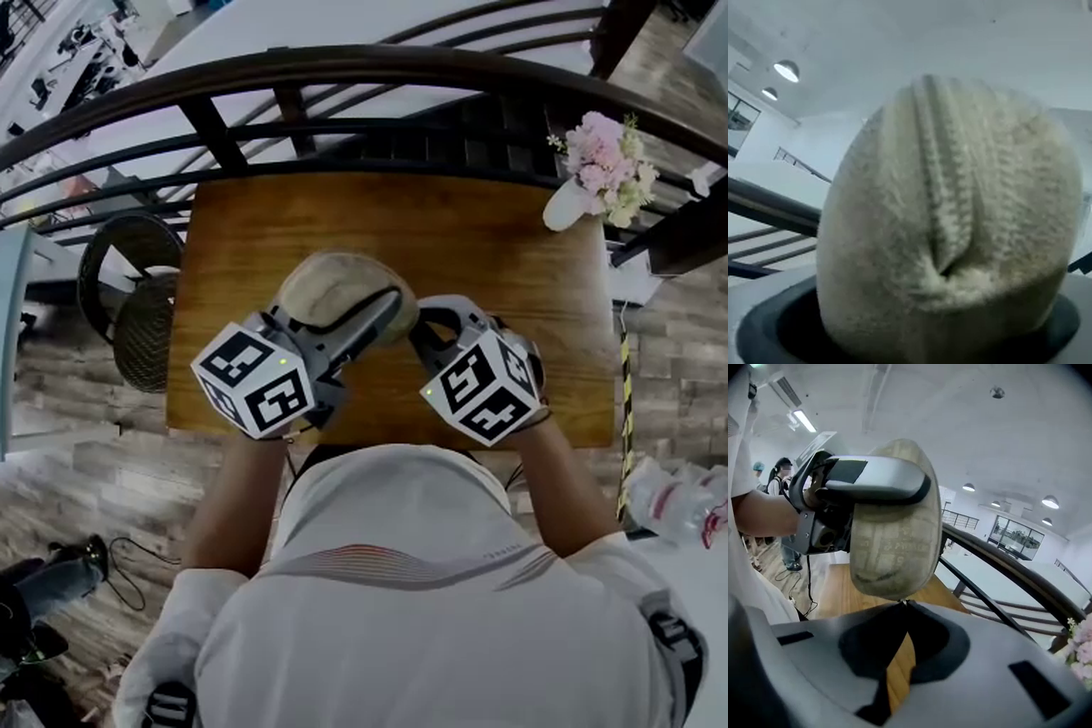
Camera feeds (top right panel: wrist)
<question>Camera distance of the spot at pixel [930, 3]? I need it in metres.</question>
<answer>Estimated at 1.92 m.</answer>
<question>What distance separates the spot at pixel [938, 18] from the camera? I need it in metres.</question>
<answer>2.11 m or so.</answer>
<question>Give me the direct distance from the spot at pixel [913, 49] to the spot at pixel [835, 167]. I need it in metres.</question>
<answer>Looks like 2.31 m.</answer>
